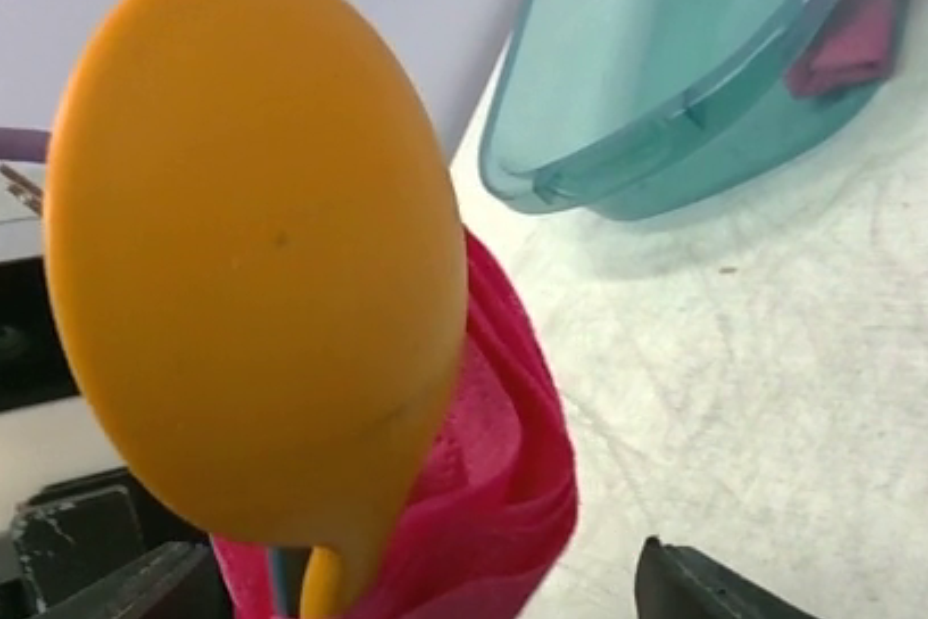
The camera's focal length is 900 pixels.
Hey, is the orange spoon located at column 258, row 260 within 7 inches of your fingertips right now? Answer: yes
